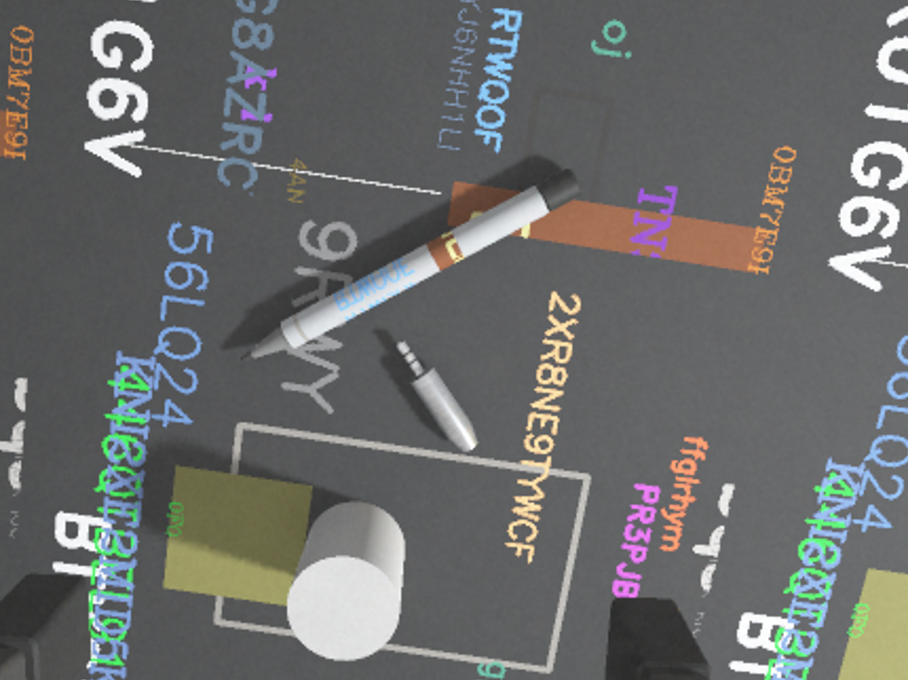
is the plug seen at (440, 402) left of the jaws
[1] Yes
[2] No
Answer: [2]
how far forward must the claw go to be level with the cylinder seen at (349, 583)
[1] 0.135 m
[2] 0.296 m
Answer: [1]
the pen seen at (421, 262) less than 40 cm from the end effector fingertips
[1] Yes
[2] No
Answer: [1]
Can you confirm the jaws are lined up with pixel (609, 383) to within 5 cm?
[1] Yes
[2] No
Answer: [2]
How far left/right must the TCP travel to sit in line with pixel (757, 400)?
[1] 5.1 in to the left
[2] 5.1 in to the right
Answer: [2]
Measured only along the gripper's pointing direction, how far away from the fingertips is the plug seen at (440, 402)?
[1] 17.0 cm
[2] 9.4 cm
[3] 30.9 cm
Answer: [1]
